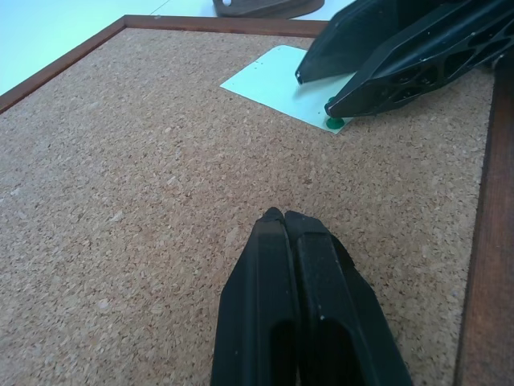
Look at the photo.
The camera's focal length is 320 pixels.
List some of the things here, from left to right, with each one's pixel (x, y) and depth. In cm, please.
1. cork board: [133, 185]; 13.1 cm
2. white paper: [271, 81]; 16.3 cm

